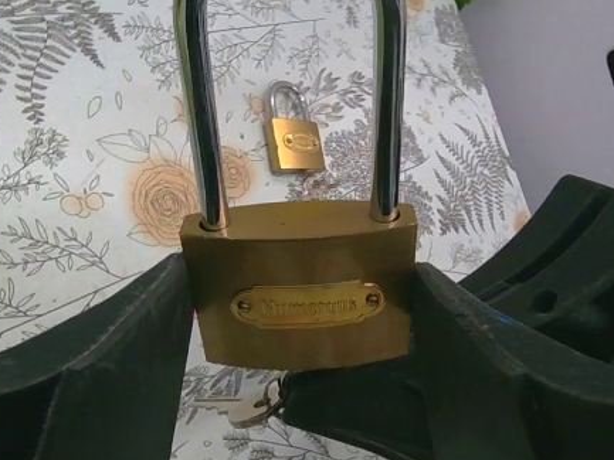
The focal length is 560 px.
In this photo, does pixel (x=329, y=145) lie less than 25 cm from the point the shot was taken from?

No.

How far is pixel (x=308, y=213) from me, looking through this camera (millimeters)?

138 mm.

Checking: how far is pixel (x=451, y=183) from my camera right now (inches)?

17.7 in.

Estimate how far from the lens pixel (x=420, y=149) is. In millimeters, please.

430 mm.

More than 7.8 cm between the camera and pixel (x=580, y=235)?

Yes.

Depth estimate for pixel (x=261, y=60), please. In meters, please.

0.336 m.

